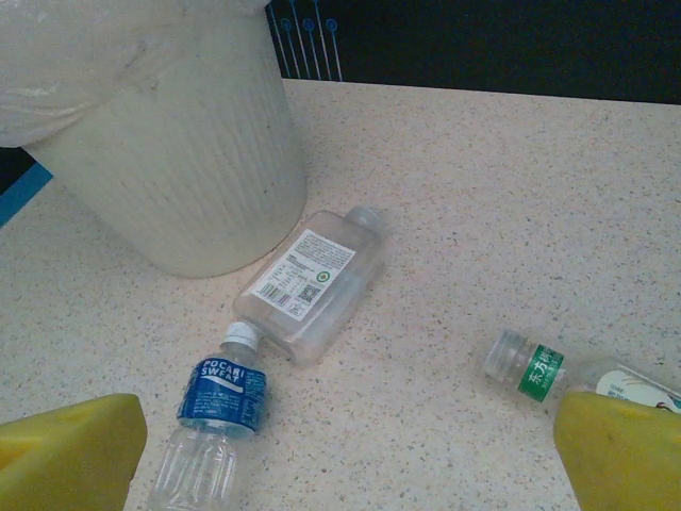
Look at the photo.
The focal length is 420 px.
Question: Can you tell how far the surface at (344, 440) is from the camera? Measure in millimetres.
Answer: About 339 mm

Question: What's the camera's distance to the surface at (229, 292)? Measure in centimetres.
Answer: About 44.6 cm

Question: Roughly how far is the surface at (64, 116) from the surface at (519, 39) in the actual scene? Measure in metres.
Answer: About 0.492 m

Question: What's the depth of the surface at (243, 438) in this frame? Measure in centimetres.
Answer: About 31.5 cm

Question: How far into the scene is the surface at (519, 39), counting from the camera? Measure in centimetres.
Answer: About 50.1 cm

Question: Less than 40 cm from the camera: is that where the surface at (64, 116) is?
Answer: Yes

